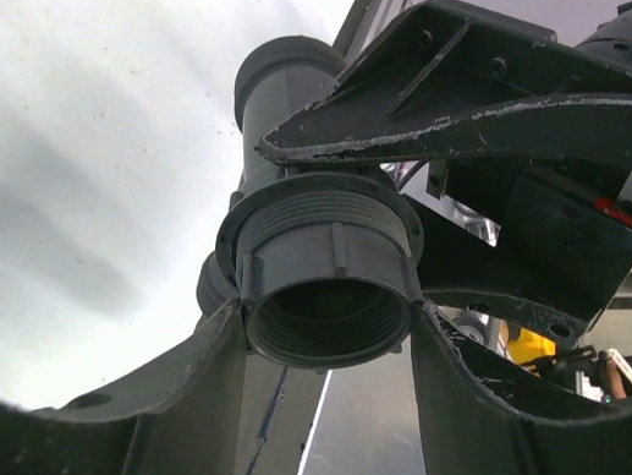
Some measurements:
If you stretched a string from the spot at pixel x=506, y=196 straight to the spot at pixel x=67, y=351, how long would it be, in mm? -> It comes to 237 millimeters.
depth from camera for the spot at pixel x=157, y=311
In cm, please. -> 31.1 centimeters or so.
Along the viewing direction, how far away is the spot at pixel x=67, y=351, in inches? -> It's roughly 10.3 inches from the lens.
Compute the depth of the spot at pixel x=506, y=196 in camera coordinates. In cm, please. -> Estimated at 19.5 centimeters.
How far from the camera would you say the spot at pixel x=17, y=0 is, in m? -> Estimated at 0.257 meters.
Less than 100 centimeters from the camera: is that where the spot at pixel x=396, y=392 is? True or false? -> true
